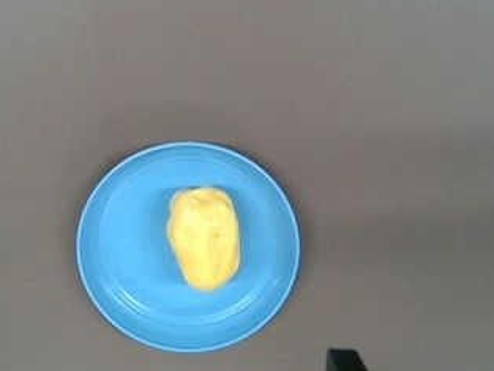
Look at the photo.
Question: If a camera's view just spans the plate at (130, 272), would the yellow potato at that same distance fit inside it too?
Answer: yes

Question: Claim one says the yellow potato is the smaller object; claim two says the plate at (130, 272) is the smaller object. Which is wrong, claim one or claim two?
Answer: claim two

